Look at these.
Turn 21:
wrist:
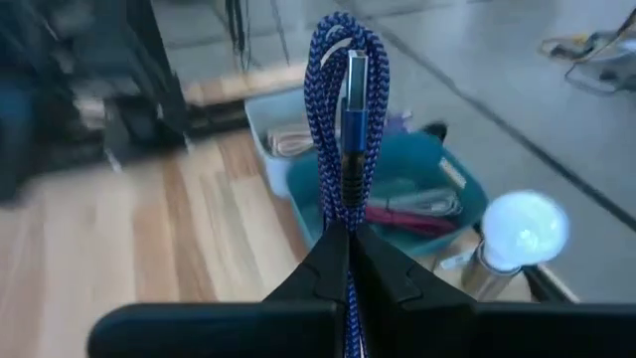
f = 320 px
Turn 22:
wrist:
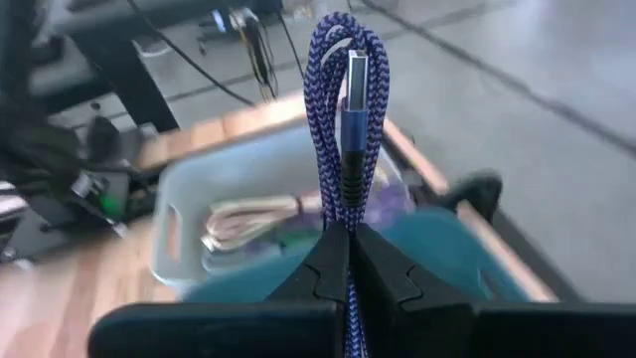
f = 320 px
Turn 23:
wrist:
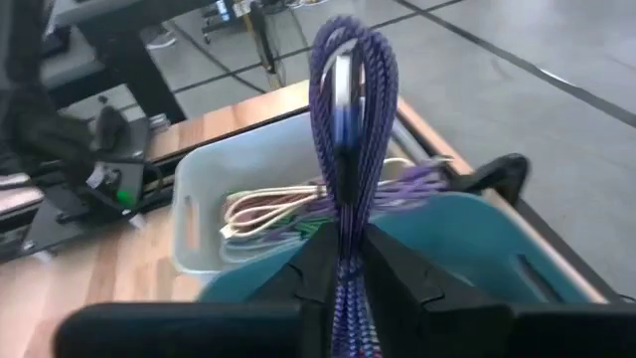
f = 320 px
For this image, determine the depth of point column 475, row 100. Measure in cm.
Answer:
about 171.2cm
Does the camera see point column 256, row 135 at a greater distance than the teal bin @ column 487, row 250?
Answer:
yes
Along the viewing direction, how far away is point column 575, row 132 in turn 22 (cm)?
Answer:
about 158.5cm
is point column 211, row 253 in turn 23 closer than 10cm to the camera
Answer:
no
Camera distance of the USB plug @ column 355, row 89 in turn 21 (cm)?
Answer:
about 9.2cm
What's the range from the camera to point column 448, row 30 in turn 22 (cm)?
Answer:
about 263.9cm
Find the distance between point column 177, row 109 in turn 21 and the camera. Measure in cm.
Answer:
about 49.1cm
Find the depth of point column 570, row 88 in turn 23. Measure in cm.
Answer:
about 161.3cm
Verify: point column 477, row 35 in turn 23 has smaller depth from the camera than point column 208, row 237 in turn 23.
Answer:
no
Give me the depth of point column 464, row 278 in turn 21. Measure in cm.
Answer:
about 34.4cm
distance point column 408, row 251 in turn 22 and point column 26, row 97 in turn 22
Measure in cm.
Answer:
about 38.3cm
